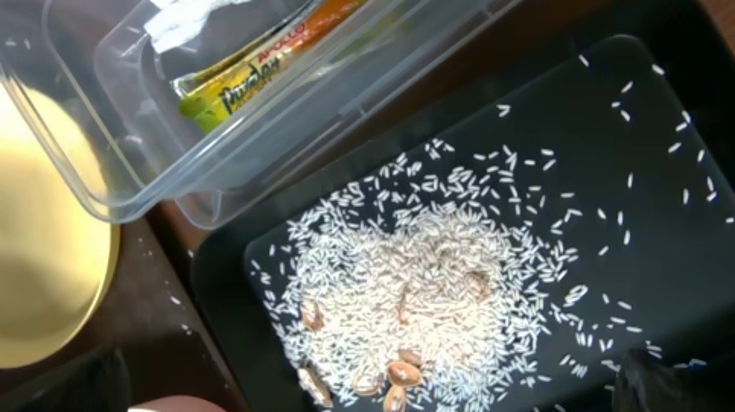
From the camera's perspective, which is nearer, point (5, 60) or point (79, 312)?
point (5, 60)

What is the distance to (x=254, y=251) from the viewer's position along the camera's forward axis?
293mm

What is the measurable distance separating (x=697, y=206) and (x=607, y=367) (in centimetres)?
9.1

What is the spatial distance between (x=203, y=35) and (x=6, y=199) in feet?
0.611

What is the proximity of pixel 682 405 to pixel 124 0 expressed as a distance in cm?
30.2

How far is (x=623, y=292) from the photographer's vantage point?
9.73 inches

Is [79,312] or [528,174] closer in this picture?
[528,174]

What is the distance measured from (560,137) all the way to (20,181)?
1.112 feet

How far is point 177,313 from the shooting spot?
305 millimetres

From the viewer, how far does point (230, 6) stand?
0.274 metres

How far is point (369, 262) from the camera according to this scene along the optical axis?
276 millimetres

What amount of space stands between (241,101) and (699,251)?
0.809ft

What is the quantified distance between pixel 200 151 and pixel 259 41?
11.0cm

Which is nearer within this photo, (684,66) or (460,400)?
(684,66)

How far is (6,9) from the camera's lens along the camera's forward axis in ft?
0.717

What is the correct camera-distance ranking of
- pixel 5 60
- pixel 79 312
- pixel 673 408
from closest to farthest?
pixel 673 408, pixel 5 60, pixel 79 312

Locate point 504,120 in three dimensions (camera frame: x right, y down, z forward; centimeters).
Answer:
(7.1, -4.4, 25.7)

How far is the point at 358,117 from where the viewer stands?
0.892 ft

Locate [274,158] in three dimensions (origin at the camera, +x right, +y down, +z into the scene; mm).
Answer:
(-51, -26, 274)

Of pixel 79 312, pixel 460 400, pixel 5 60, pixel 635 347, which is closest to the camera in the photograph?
pixel 5 60

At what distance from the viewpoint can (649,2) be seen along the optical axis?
0.207 metres

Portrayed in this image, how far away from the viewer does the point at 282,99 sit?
17.9cm

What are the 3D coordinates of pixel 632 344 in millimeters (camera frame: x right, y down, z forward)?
(133, 70, 247)
